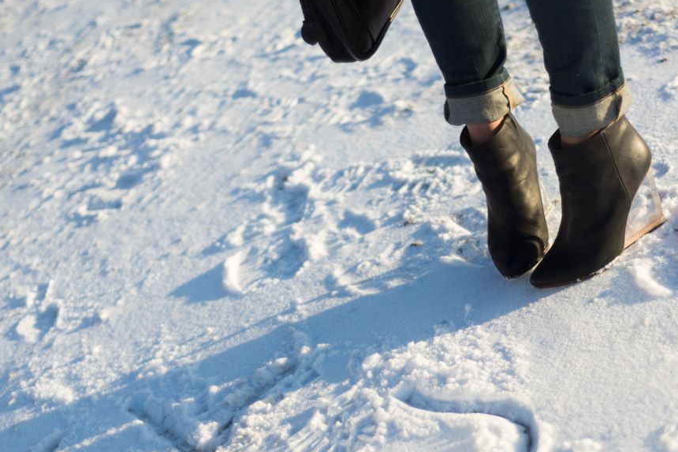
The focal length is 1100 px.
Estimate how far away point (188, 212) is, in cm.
193.5
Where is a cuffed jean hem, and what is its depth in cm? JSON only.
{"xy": [591, 113], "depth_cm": 132.3}
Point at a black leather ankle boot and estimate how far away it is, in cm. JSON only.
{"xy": [593, 202], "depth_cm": 140.5}
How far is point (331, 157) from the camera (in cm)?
196.1
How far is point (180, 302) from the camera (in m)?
1.717
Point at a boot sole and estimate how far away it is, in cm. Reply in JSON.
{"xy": [632, 236], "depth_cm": 150.0}
